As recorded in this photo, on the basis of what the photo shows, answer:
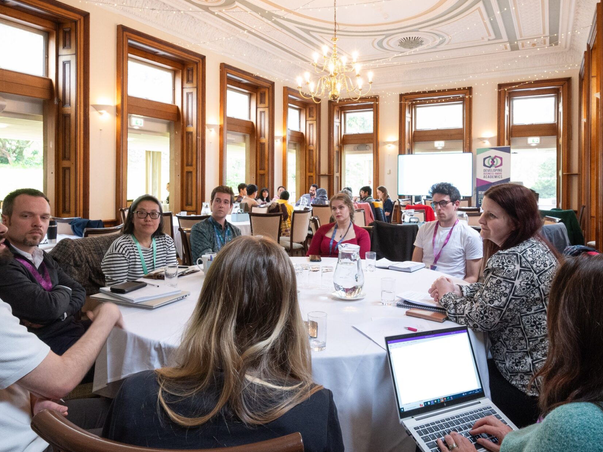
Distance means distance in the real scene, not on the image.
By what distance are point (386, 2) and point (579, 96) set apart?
476 cm

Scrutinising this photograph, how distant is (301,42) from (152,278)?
24.3 ft

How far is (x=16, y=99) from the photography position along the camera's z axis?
18.7 ft

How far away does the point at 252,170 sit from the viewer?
9.93 m

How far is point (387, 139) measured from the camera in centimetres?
1102

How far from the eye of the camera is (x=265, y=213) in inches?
212

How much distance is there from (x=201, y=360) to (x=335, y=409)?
303mm

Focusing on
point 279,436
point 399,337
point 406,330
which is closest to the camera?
point 279,436

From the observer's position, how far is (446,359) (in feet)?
4.56

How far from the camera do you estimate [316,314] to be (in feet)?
5.11

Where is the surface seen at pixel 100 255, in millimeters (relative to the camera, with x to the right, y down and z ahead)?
(-1283, 180, 2826)

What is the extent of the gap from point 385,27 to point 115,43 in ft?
15.4

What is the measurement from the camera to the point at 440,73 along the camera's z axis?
33.1ft

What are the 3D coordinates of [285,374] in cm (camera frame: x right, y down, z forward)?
(-3, 32, 98)

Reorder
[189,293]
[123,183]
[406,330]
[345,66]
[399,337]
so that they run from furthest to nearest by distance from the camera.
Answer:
[345,66] > [123,183] > [189,293] > [406,330] > [399,337]

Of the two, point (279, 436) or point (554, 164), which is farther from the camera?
point (554, 164)

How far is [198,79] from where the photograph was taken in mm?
7807

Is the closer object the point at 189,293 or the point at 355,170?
the point at 189,293

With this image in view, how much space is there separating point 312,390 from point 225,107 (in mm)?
8102

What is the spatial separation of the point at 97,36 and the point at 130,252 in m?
4.74

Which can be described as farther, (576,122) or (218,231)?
(576,122)

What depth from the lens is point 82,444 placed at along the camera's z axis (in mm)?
692

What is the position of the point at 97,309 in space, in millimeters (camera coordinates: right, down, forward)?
(-730, 294, 1606)
